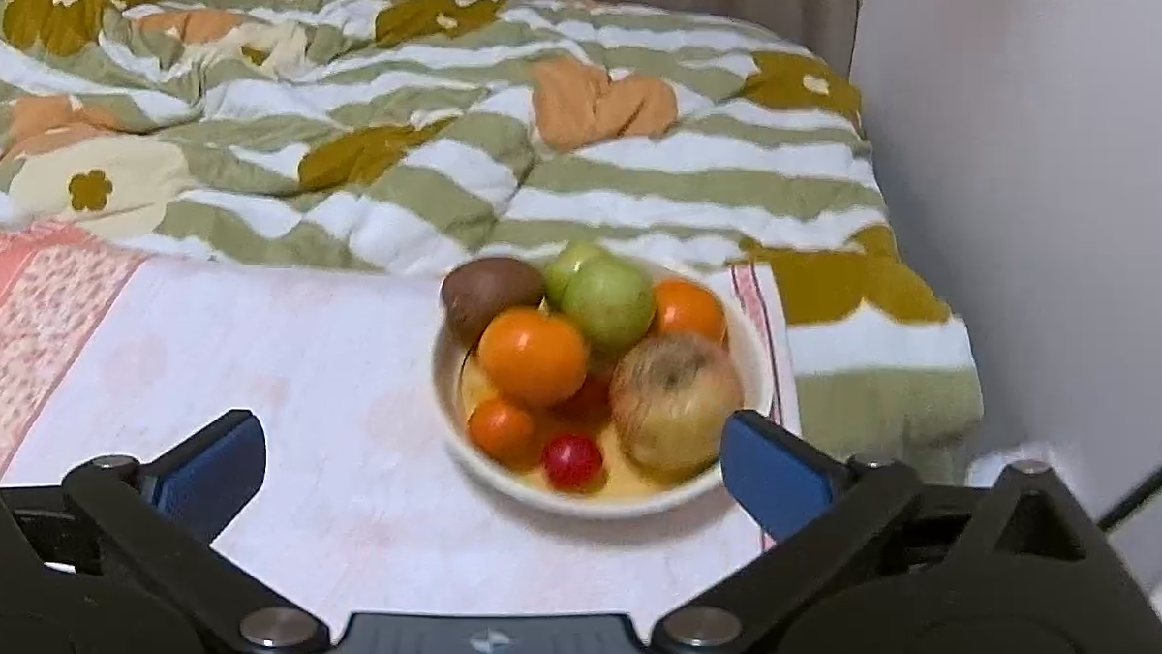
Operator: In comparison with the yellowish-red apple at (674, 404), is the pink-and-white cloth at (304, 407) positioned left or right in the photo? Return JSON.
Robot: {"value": "left"}
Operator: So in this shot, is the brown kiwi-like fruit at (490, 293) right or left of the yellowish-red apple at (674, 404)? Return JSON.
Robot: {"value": "left"}
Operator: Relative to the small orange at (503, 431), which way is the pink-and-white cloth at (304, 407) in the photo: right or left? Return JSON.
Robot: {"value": "left"}
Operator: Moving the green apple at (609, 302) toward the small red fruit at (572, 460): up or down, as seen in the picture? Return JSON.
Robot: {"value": "down"}
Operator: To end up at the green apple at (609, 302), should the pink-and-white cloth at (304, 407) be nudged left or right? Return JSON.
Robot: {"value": "right"}
